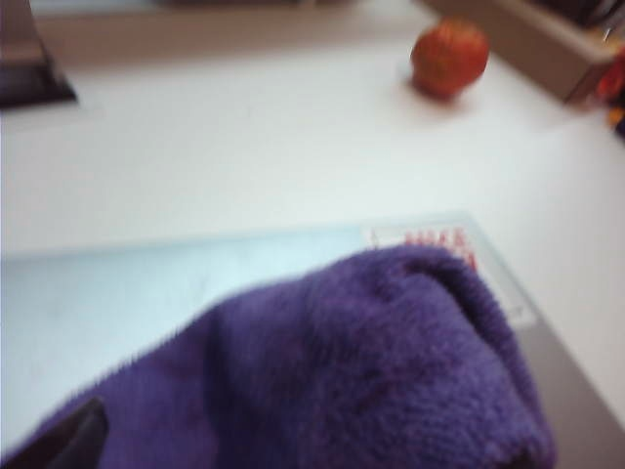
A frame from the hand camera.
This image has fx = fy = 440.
[INFO] the lid at pixel (147, 283) depth (from camera): 22.5 cm.
[INFO] lateral correction for the lid at pixel (147, 283): Left.
